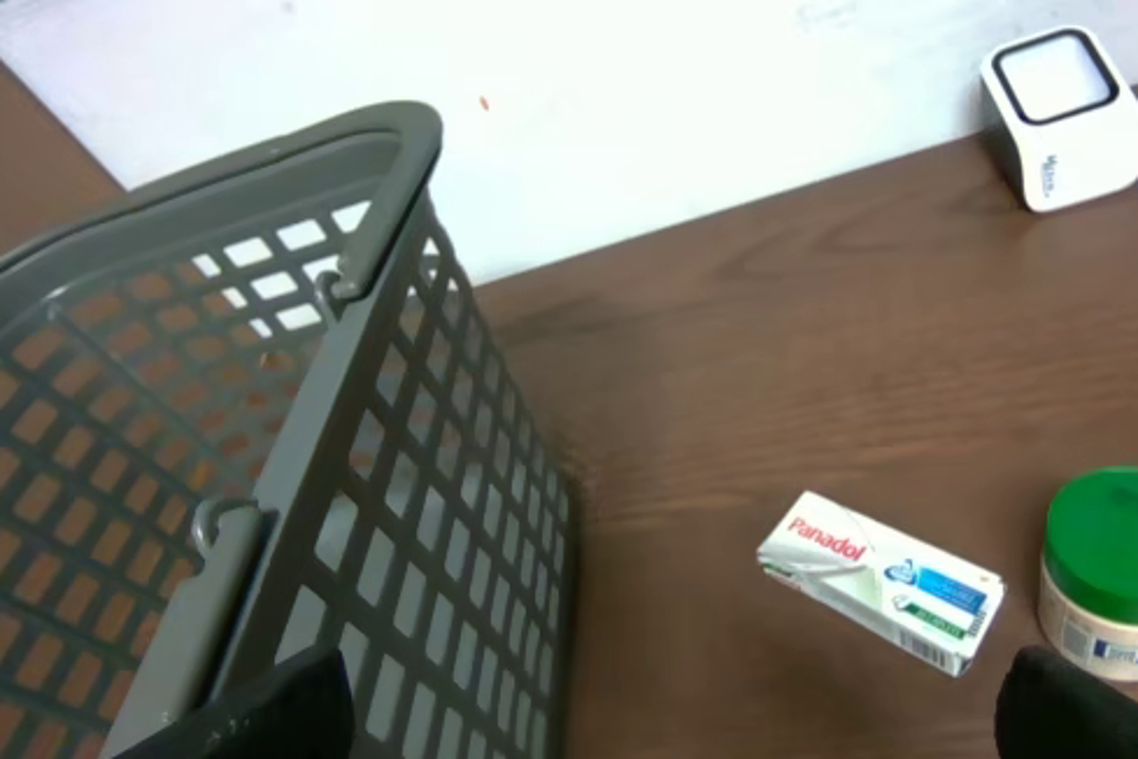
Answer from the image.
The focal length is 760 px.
End to end, the white Panadol box at <890, 580> spans about 4.8 in.
Given the white Panadol box at <890, 580> and the green-lidded jar, the farther one from the lens is the white Panadol box.
In this photo, of the basket and the white barcode scanner, the more distant one is the white barcode scanner.
